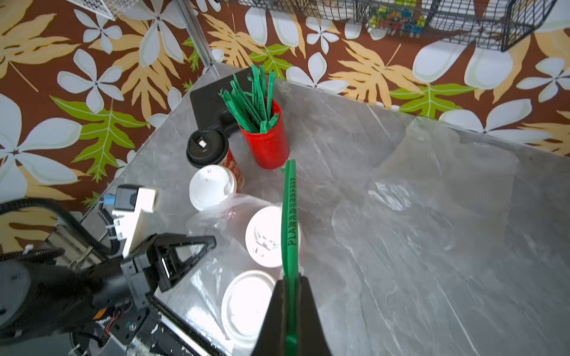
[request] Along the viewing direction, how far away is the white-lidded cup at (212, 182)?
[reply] 14.6 in.
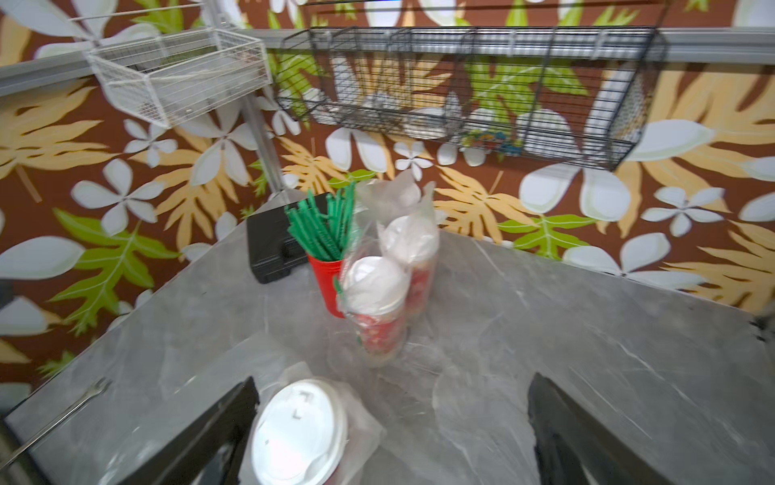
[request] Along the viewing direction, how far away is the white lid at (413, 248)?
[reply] 16.3 in.
